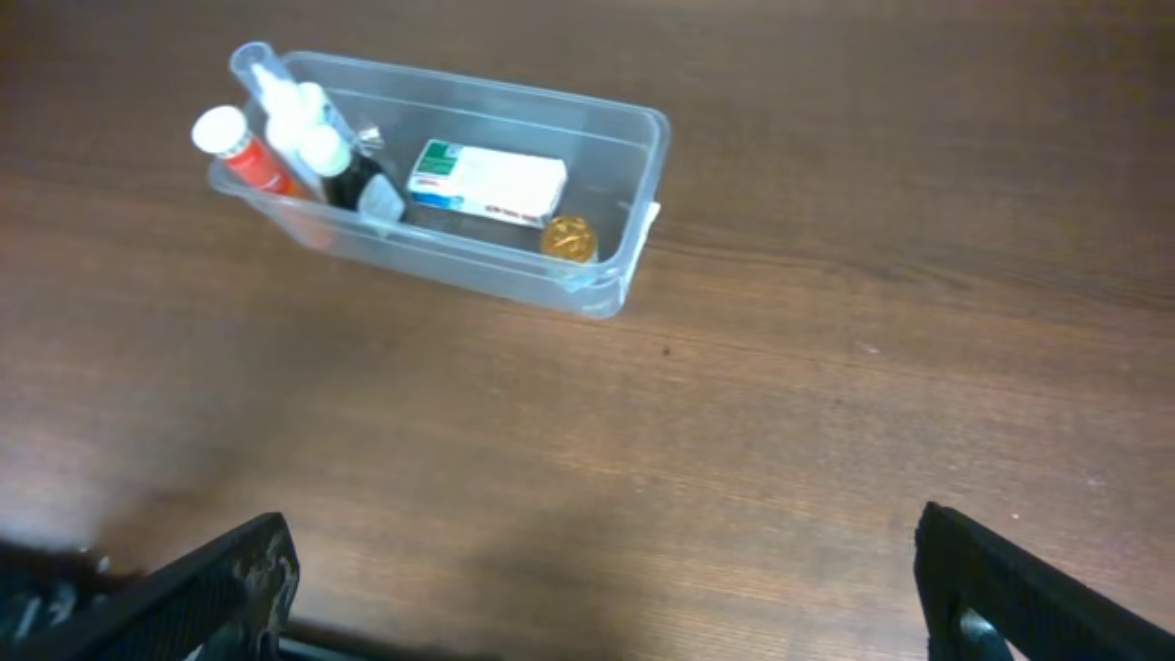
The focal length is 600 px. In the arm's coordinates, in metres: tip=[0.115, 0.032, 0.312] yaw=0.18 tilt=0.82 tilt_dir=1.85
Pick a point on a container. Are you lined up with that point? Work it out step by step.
Container: pixel (467, 250)
Spot straight below the gripper: (634, 567)
Gap right in the picture: about -0.105 m
Gap up in the picture: about 0.196 m
Picture right, in the arm's axes = (cos(yaw), sin(yaw)) = (cos(0.18), sin(0.18)) = (0.984, 0.179)
Picture up, in the arm's axes = (-sin(yaw), cos(yaw)) = (-0.179, 0.984)
Move = gap right * picture right + gap up * picture up = -0.105 * (0.984, 0.179) + 0.196 * (-0.179, 0.984) = (-0.138, 0.174) m
New position = tip + move = (0.115, 0.032) + (-0.138, 0.174) = (-0.023, 0.206) m
Length of the move = sqrt((-0.138)^2 + 0.174^2) = 0.222 m
Lined up (within 0.02 m)? 0.222 >= 0.02, so no
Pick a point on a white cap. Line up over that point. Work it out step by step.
White cap: pixel (223, 125)
Spot straight below the gripper: (634, 567)
Gap right in the picture: about -0.263 m
Gap up in the picture: about 0.269 m
Picture right, in the arm's axes = (cos(yaw), sin(yaw)) = (cos(0.18), sin(0.18)) = (0.984, 0.179)
Picture up, in the arm's axes = (-sin(yaw), cos(yaw)) = (-0.179, 0.984)
Move = gap right * picture right + gap up * picture up = -0.263 * (0.984, 0.179) + 0.269 * (-0.179, 0.984) = (-0.307, 0.218) m
New position = tip + move = (0.115, 0.032) + (-0.307, 0.218) = (-0.192, 0.250) m
Length of the move = sqrt((-0.307)^2 + 0.218^2) = 0.377 m
Lined up to begin with (within 0.02 m)? 0.377 >= 0.02, so no
